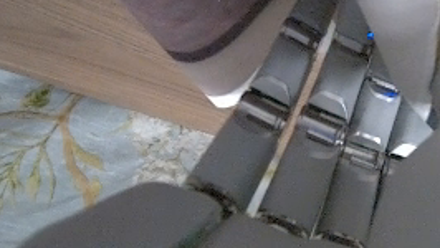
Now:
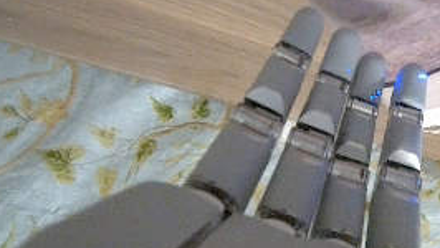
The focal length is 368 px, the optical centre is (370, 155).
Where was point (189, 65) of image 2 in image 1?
[12, 20]
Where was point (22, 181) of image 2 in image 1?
out of view
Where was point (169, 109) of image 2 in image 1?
out of view
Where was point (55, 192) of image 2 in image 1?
out of view
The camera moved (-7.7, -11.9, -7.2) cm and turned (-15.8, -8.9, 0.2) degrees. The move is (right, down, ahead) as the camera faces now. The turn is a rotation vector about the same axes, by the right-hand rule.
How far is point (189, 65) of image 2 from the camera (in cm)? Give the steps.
In image 1: (12, 20)
Lens distortion: small, but non-square pixels can throw off triangulation
Depth by eye ≈ 42.4 cm
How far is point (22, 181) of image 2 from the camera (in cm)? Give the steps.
In image 1: out of view, so can't triangulate
Depth by eye ≈ 46.2 cm
